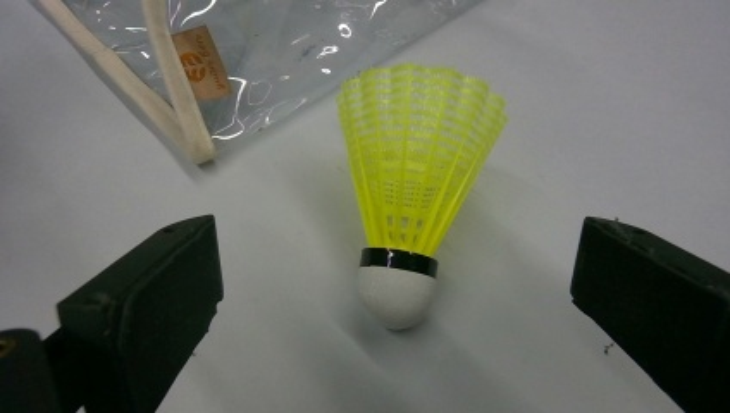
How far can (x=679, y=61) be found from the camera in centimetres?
21.2

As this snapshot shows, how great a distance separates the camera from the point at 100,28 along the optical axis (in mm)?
223

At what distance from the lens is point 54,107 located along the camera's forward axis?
0.19 meters

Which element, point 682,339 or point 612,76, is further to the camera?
point 612,76

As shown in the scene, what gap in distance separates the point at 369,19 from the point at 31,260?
8.23 inches

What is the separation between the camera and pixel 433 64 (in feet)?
0.69

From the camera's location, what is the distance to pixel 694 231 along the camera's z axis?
0.15m

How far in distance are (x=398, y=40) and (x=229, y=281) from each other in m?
0.17

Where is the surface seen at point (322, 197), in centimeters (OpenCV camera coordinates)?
(-1.8, -0.4, 16.3)

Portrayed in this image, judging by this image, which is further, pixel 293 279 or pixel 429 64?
pixel 429 64

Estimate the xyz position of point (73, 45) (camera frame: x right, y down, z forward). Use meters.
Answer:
(-0.172, -0.095, 0.219)

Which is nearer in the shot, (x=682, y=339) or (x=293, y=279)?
(x=682, y=339)

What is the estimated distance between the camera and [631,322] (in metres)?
0.08

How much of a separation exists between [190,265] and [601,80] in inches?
8.82

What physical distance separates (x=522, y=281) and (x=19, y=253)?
198mm

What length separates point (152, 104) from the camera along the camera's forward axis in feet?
0.60

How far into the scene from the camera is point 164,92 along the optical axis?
0.20 m
